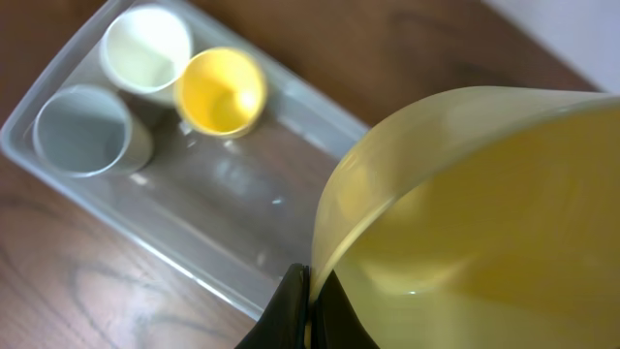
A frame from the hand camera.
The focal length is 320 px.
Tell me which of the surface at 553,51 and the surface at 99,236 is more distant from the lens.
surface at 553,51

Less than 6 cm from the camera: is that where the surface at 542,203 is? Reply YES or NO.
NO

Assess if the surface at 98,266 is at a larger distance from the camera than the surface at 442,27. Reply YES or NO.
NO

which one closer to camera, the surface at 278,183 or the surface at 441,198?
surface at 441,198

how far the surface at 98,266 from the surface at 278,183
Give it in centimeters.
21.4

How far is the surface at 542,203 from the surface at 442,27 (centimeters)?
33.9

